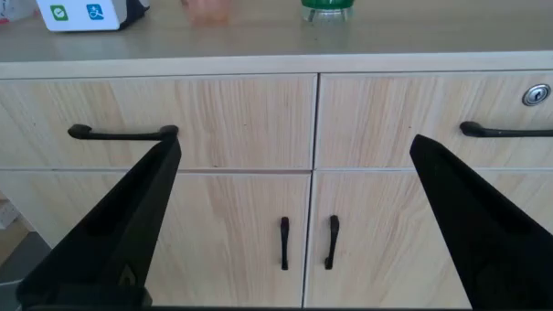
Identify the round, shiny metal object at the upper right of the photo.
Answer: It is a keyhole lock set into a drawer front.
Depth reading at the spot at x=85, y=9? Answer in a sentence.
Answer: The picture puts the spot at x=85, y=9 at a depth of 35.7 cm.
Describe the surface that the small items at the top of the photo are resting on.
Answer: They are resting on a flat, greyish-brown countertop with a pale front edge.
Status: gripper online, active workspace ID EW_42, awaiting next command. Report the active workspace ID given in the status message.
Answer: EW_42
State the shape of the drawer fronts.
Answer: The drawer fronts are rectangular.
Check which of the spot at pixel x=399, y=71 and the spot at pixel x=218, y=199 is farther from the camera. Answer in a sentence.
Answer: Comparing how far the spot at pixel x=399, y=71 and the spot at pixel x=218, y=199 are from the camera, the farther is the spot at pixel x=218, y=199.
